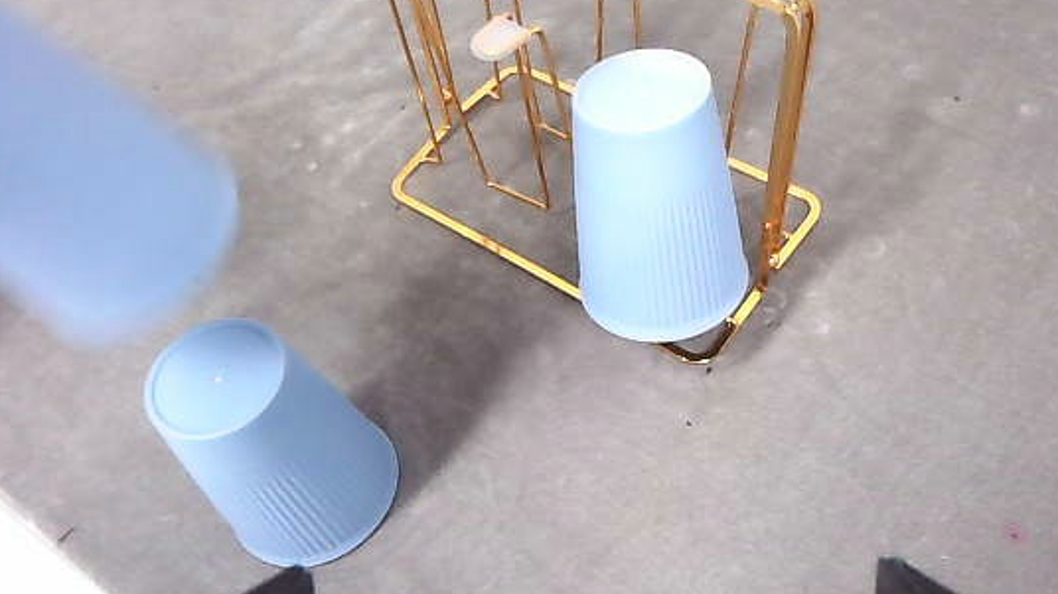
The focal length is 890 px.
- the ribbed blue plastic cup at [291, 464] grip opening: 7 centimetres
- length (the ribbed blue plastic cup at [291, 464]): 13 centimetres
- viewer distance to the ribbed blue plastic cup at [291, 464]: 37 centimetres
